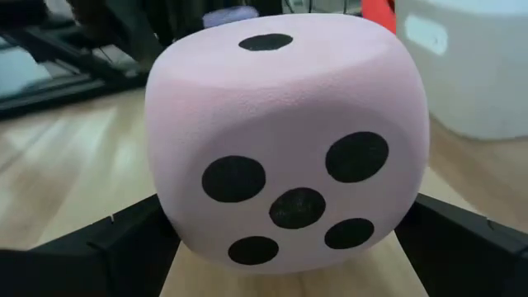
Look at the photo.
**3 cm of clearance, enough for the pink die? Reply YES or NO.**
NO

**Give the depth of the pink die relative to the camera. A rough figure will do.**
6 cm

